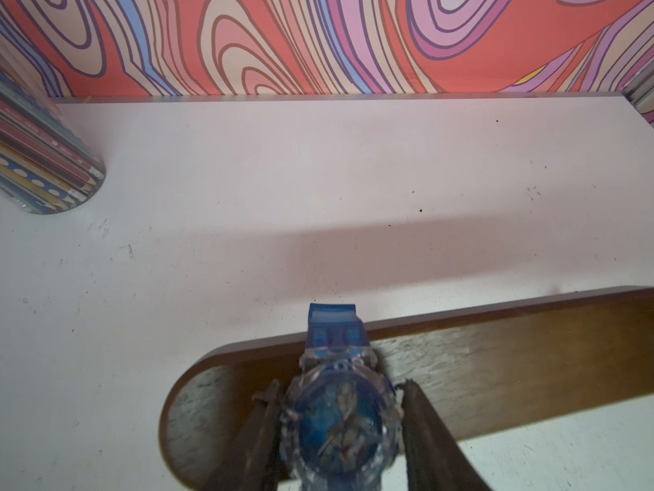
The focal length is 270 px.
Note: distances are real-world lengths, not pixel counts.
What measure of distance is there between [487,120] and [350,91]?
8.85 inches

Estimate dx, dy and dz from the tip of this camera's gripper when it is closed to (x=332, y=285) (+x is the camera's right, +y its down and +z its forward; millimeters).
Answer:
(2, -10, 189)

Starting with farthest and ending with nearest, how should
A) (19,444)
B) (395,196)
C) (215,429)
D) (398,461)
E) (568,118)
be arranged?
1. (568,118)
2. (395,196)
3. (19,444)
4. (215,429)
5. (398,461)

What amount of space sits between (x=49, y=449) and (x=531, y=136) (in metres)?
0.642

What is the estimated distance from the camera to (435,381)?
0.105 meters

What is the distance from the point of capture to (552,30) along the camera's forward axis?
412 millimetres

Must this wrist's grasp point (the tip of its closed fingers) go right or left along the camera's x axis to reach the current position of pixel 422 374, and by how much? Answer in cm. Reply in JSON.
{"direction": "right", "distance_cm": 3.3}

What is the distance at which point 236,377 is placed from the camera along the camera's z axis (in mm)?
99

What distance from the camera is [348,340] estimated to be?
99mm

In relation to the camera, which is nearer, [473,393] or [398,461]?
[398,461]

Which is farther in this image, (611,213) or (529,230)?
(611,213)

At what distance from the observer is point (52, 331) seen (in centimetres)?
24.8

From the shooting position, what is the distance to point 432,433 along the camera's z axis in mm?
65

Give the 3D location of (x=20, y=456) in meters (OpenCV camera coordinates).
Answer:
(-0.221, 0.142, 0.211)

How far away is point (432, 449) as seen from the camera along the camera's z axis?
0.062m

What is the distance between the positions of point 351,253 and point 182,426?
22.6cm

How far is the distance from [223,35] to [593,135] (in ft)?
1.929

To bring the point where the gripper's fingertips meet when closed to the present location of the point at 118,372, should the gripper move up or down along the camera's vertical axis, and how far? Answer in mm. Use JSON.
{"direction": "down", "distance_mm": 50}

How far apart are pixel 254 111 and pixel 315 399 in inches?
15.23

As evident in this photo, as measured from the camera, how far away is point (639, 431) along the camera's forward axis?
245 mm

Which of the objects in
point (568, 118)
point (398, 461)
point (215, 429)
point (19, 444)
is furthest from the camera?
point (568, 118)

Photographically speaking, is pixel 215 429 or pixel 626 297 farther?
pixel 626 297

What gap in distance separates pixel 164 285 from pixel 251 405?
21.7 cm

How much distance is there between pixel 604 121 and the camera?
44.9 cm

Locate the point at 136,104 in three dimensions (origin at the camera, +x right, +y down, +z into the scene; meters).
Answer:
(-0.251, -0.174, 0.372)

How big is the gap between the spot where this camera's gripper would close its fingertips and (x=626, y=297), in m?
0.142

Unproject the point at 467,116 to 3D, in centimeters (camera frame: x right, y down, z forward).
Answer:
(22.5, -19.2, 42.3)
